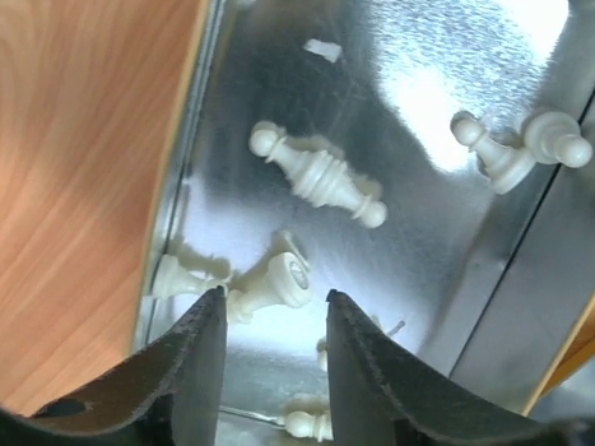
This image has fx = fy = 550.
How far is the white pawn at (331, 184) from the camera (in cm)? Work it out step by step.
Actual span ≈ 5.2 cm
Opposite edges: (250, 139), (387, 215)
Span in pixels = √((387 - 250)² + (215 - 139)²) = 157 px
Depth = focal length · actual span / span in pixels = 550 · 5.2 / 157 = 18.2 cm
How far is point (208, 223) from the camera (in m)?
0.188
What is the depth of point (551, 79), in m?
0.164
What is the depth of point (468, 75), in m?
0.165
